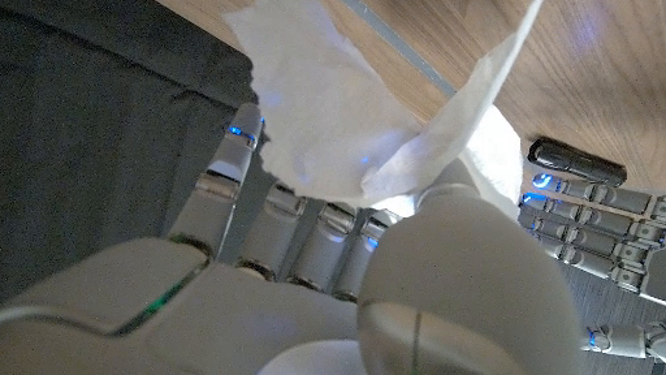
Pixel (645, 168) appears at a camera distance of 354 millimetres.
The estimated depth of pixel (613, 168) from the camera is 369 millimetres.
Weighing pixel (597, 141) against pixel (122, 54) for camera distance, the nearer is pixel (597, 141).
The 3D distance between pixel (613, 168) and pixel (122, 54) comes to 734 millimetres.
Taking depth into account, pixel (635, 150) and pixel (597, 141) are 41 millimetres apart.
